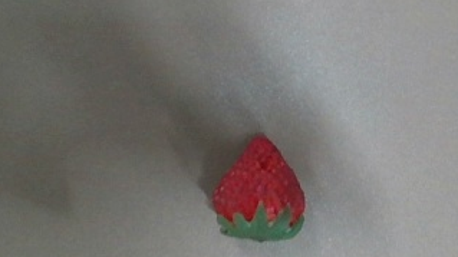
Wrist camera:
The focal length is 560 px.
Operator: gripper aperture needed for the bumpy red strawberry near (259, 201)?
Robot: 3.0 cm
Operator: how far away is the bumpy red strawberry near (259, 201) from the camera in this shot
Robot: 17.7 cm
